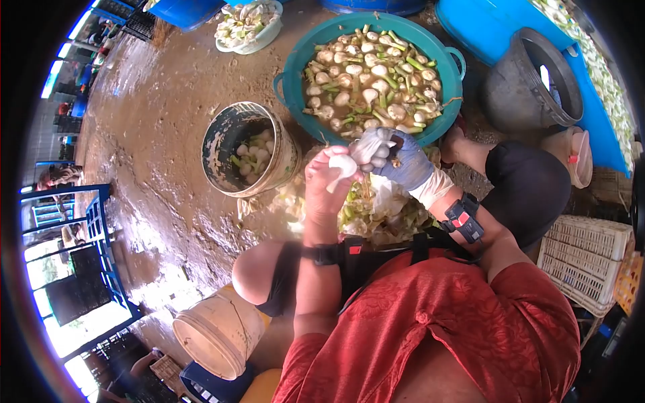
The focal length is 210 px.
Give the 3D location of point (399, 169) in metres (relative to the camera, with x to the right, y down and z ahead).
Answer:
(0.099, -0.054, 0.310)

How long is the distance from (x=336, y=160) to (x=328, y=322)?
0.260 metres

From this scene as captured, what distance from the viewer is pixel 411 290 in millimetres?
235

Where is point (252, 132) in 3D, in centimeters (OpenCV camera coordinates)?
(-29.2, -25.1, 64.9)

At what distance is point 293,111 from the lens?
51.6 cm

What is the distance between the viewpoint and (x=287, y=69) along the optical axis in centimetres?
50.8

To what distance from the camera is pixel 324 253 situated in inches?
12.99

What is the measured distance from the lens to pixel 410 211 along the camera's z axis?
0.554m

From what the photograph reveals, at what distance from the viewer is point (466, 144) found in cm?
47.8

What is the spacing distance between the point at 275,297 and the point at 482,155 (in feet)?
1.828

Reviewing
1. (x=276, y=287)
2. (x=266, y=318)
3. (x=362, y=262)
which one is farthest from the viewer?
(x=362, y=262)

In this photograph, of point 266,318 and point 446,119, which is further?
point 266,318

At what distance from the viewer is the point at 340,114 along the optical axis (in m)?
0.558

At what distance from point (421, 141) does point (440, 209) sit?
23.7cm

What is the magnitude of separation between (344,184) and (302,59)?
0.480 m

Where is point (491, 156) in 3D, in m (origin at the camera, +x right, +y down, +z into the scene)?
(0.349, -0.109, 0.356)

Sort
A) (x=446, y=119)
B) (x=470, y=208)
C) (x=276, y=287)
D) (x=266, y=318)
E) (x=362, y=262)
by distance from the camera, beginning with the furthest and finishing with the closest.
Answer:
(x=362, y=262), (x=266, y=318), (x=446, y=119), (x=276, y=287), (x=470, y=208)

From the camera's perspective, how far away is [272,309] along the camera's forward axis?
34.6 centimetres

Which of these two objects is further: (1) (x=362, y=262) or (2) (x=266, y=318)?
(1) (x=362, y=262)

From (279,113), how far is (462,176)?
2.272 feet

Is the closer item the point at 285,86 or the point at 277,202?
the point at 285,86

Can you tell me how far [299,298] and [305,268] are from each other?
2.24 inches

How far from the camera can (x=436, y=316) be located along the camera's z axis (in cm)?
18.6
